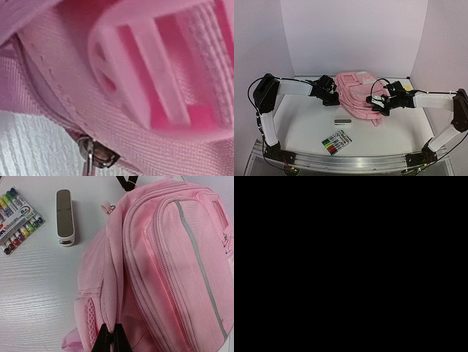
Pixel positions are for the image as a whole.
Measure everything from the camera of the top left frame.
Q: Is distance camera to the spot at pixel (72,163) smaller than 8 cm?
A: no
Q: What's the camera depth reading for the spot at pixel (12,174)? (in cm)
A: about 14.8 cm
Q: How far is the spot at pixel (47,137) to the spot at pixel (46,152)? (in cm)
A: about 0.9 cm
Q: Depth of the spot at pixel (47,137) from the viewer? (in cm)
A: about 15.7 cm
